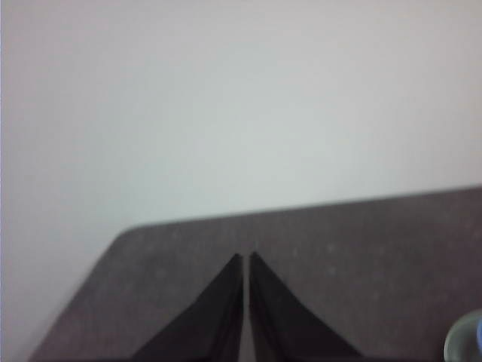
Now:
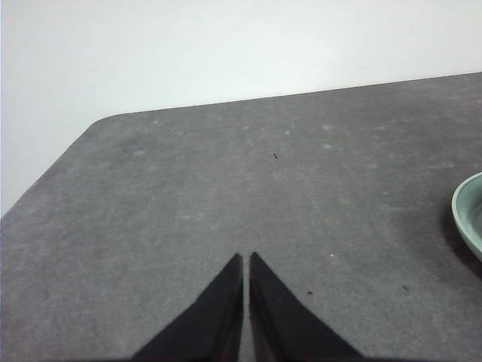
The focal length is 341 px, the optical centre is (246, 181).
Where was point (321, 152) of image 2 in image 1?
[327, 278]
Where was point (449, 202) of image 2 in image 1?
[444, 341]
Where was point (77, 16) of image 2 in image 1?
[112, 147]
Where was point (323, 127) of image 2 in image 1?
[327, 247]
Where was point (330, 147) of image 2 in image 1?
[334, 271]
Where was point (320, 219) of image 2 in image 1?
hidden
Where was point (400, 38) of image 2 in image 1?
[391, 160]
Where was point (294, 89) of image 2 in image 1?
[299, 203]
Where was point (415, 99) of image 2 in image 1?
[409, 217]
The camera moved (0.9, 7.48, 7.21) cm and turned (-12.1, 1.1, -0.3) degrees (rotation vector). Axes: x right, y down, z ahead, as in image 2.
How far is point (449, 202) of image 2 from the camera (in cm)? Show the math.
In image 1: (444, 341)
Lens distortion: small
Corrected for the turn = (444, 341) rotated by (12.1, -1.1, 0.3) degrees = (421, 260)
Parallax in y = 260 − 202 = 58 px
Pixels from centre = 260 − 181 = 79 px
Depth = (focal length × move down − pixels from centre × move ahead) / parallax = (341 × 7.48 − 79 × 7.21) / 58 = (2550.68 − 569.59) / 58 = 1981.09 / 58 = 34.2 cm
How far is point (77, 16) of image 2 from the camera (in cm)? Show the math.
In image 1: (112, 147)
Lens distortion: small
Corrected for the turn = (112, 147) rotated by (12.1, -1.1, 0.3) degrees = (98, 70)
Parallax in y = 70 − 16 = 54 px
Pixels from centre = 70 − 181 = -111 px
Depth = (focal length × move down − pixels from centre × move ahead) / parallax = (341 × 7.48 − (-111) × 7.21) / 54 = (2550.68 − (-800.31)) / 54 = 3350.99 / 54 = 62.1 cm
